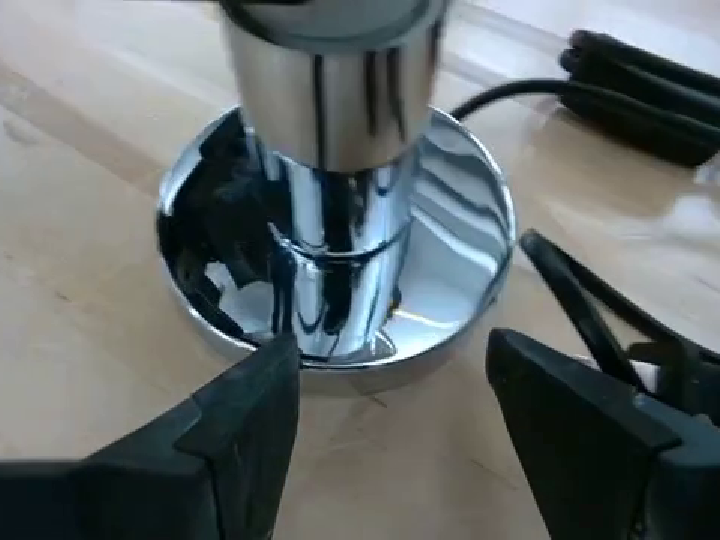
**Question:** Is the gap between the camera and the spot at 647,266 smaller than 6.4 centimeters? (Y/N)
**Answer:** N

**Question:** Which sits further from the lens, the spot at 342,383 or the spot at 596,266?
**Answer:** the spot at 596,266

**Question:** Distance from camera: which is greater, the spot at 671,318 or the spot at 509,446?
**Answer:** the spot at 671,318

**Question:** Range to the spot at 129,407?
**Answer:** 11.6 centimeters

**Question:** Please determine how far apart the spot at 342,383 and the spot at 158,134 are.
**Answer:** 10.9 centimeters

